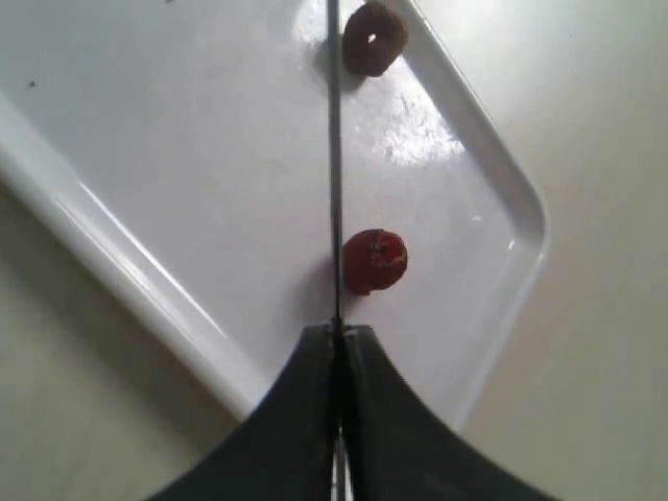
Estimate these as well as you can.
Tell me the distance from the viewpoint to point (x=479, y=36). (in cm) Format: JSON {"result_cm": 29.9}
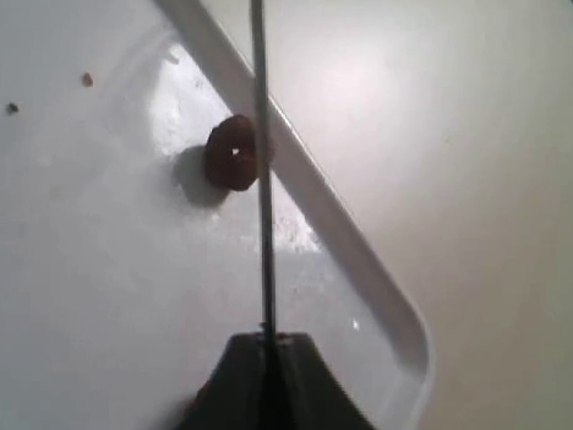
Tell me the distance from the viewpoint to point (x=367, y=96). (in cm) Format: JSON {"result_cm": 35.6}
